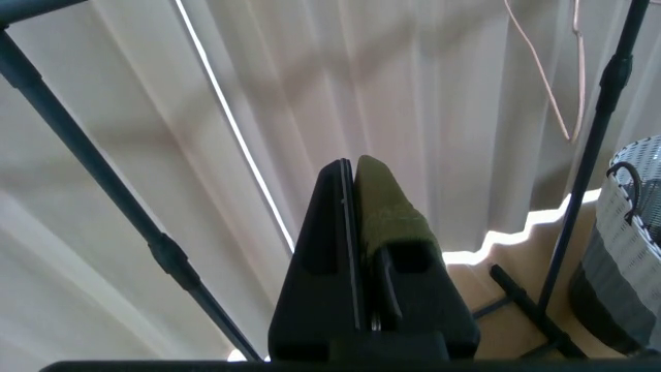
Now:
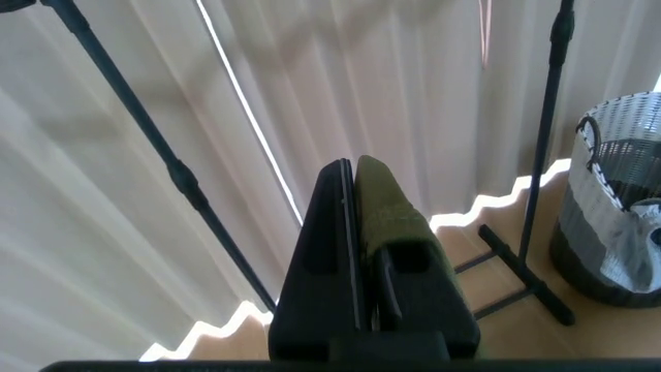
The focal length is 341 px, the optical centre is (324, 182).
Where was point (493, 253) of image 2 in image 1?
[508, 298]
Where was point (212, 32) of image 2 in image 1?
[208, 69]
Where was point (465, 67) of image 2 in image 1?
[486, 103]
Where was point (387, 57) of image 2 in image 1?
[405, 93]
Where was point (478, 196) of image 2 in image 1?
[489, 233]
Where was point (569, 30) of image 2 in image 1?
[625, 76]
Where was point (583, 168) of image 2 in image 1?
[618, 218]
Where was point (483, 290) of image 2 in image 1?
[500, 344]
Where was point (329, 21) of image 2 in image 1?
[342, 53]
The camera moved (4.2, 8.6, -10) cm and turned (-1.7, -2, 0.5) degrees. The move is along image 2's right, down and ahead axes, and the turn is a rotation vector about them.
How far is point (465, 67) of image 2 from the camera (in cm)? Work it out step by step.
Match in image 1: (486, 103)
Lens distortion: small
Corrected for the turn = (486, 103) rotated by (1.7, 2, -0.5) degrees = (501, 89)
Parallax in x = 501 - 465 = 36 px
Pixels from centre = 501 - 324 = 177 px
Depth = (focal length × move right - pixels from centre × move ahead) / parallax = (341 × 4.2 - 177 × (-10)) / 36 = (1432.2 - (-1770)) / 36 = 3202.2 / 36 = 88.9 cm
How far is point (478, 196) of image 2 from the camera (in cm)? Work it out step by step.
Match in image 1: (489, 233)
Lens distortion: small
Corrected for the turn = (489, 233) rotated by (1.7, 2, -0.5) degrees = (504, 222)
Parallax in x = 504 - 478 = 26 px
Pixels from centre = 504 - 324 = 180 px
Depth = (focal length × move right - pixels from centre × move ahead) / parallax = (341 × 4.2 - 180 × (-10)) / 26 = (1432.2 - (-1800)) / 26 = 3232.2 / 26 = 124.3 cm
